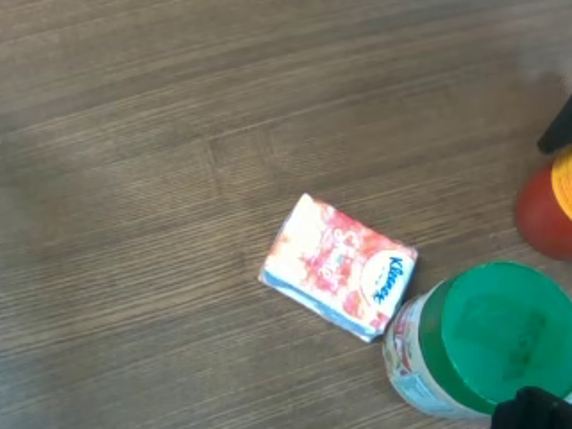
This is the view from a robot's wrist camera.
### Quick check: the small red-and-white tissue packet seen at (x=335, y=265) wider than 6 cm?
yes

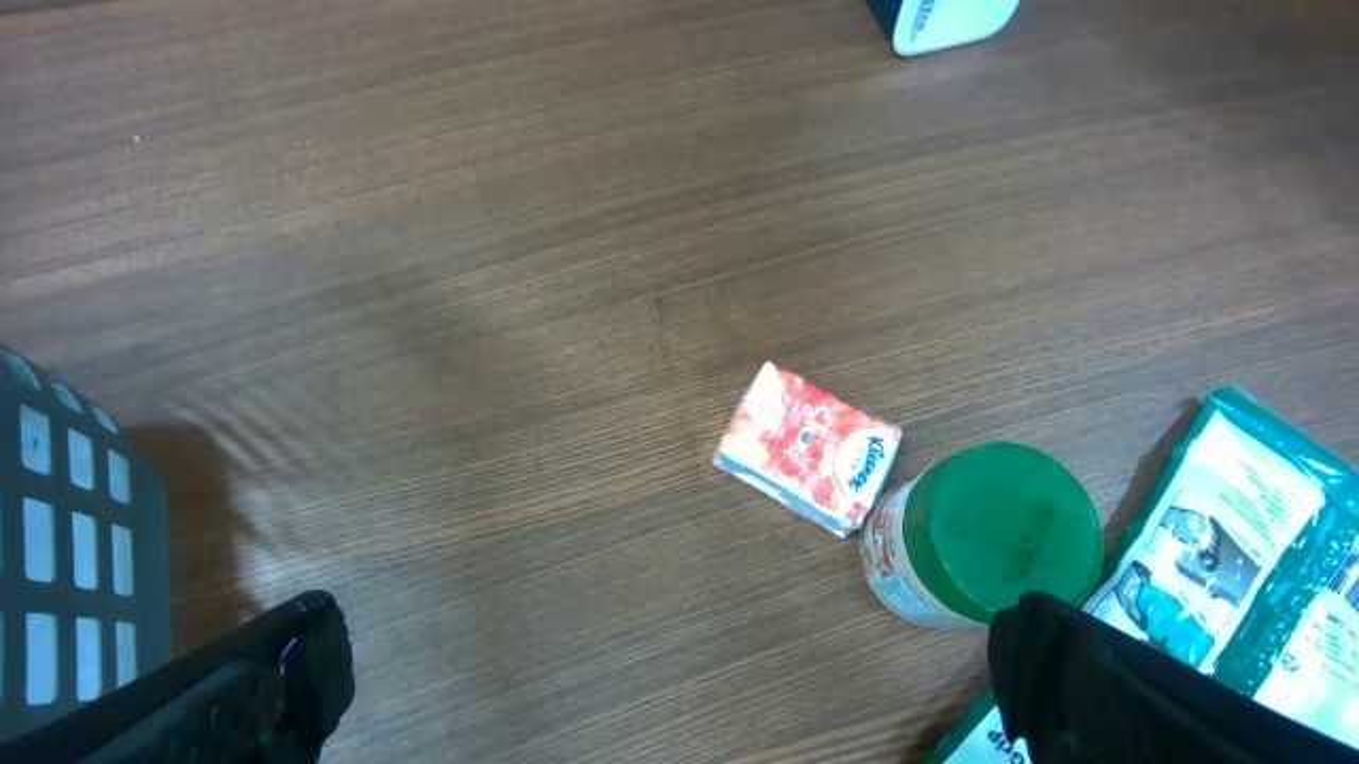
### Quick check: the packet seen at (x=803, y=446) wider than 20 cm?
no

